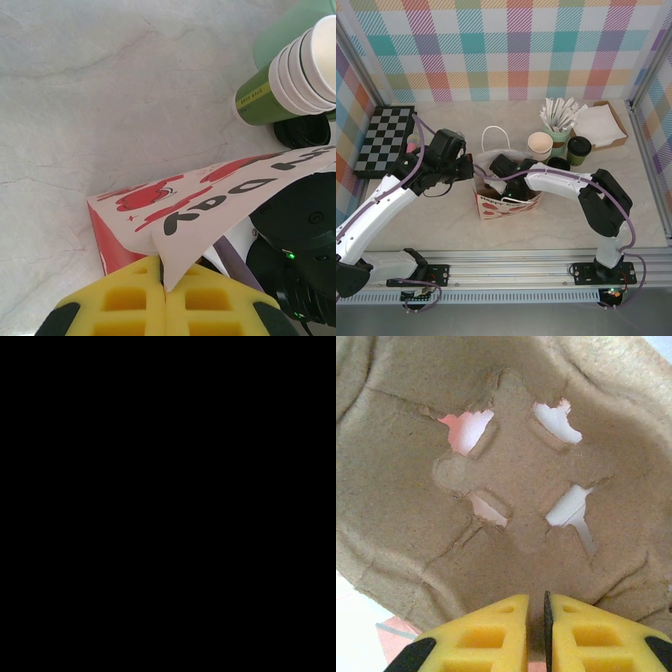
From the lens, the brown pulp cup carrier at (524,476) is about 12.0 cm away.
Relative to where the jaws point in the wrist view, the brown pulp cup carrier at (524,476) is 3.0 cm up.
